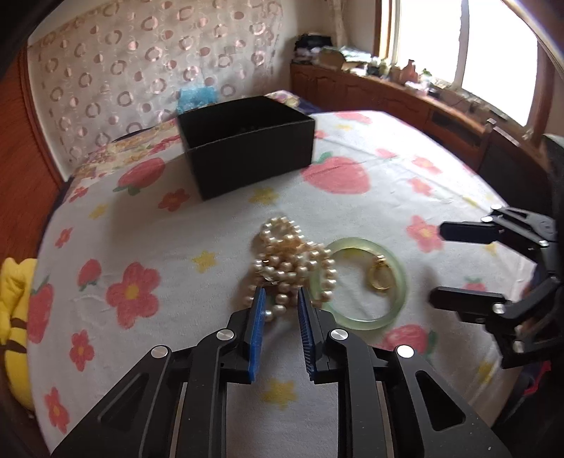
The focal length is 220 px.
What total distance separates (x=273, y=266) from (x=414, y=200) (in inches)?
6.73

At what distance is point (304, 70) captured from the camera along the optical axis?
1.582 m

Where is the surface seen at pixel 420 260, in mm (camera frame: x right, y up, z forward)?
(115, -17, 154)

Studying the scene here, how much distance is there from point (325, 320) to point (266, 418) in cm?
6.9

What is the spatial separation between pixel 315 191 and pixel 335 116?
241 millimetres

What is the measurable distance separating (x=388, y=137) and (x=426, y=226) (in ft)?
0.678

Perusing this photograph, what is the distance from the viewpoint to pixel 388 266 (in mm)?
148

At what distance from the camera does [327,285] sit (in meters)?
0.129

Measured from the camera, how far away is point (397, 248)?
162 mm

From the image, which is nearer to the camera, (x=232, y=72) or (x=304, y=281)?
(x=304, y=281)

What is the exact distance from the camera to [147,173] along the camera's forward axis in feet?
0.774

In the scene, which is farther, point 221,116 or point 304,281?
point 221,116

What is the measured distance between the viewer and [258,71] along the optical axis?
1.595 metres

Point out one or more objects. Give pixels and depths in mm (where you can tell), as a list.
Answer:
- bedsheet (148, 247): 163 mm
- pearl necklace (289, 261)

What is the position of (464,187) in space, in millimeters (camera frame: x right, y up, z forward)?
(268, 76, 227)

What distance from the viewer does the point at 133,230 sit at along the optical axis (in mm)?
175

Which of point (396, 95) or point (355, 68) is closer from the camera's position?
point (396, 95)

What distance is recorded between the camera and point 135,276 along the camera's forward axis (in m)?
0.144
